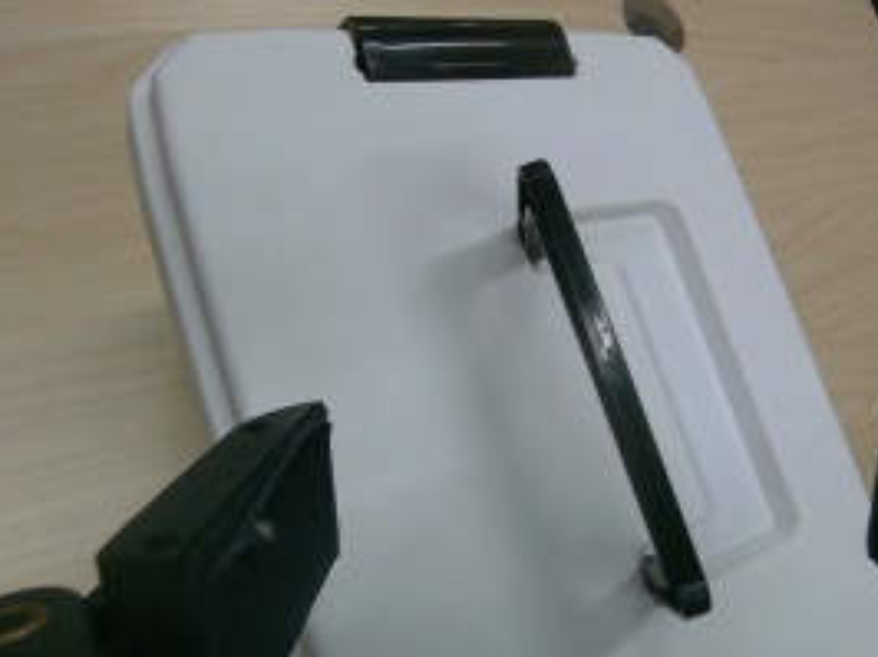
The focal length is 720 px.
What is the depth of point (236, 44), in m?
0.177
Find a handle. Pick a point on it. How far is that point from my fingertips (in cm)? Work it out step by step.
Where the fingertips would meet: at (596, 444), depth ≈ 11.4 cm
Handle: at (671, 572), depth ≈ 15.3 cm
Ahead = object depth − fingertip depth = 15.3 − 11.4 = 3.9 cm
Right of the fingertips ≈ 1.9 cm
Down from the fingertips ≈ 3.0 cm
Straight-line distance = √(ahead² + right² + down²) = √(3.9² + 1.9² + 3.0²) = 5.3 cm
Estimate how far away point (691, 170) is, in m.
0.234
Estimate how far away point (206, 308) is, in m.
0.162
